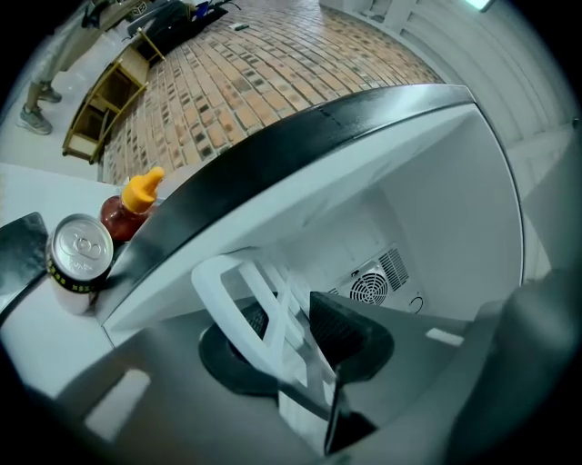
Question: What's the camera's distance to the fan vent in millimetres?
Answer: About 233mm.

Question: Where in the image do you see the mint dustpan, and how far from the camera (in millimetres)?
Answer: I don't see any mint dustpan in this image.

